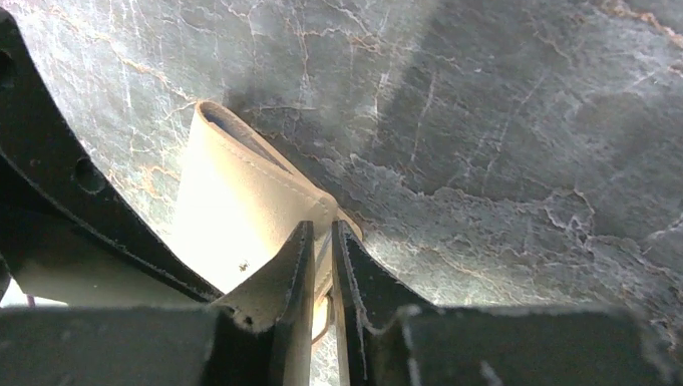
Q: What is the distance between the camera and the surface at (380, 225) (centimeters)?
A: 14.6 centimeters.
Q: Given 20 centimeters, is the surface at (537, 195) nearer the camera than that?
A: Yep.
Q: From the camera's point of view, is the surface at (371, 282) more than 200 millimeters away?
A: Nope.
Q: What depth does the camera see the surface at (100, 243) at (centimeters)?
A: 10.5 centimeters.
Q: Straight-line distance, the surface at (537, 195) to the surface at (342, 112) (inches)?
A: 2.4 inches.
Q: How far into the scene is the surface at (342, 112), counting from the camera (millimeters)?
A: 138 millimeters.
